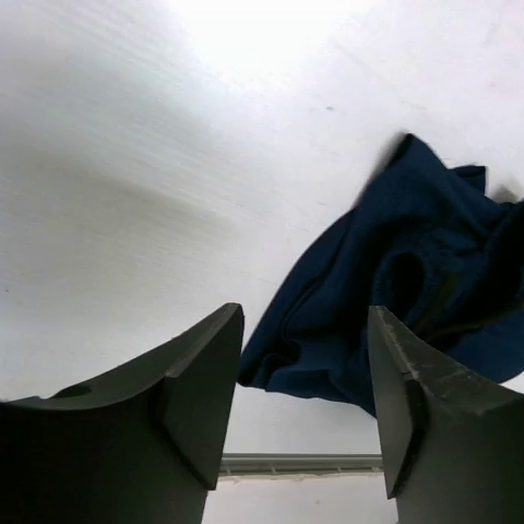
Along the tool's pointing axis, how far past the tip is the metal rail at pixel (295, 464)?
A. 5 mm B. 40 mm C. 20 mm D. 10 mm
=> B
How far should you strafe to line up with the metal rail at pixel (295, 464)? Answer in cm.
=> Left: 2.0 cm.
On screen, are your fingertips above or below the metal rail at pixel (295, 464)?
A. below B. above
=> B
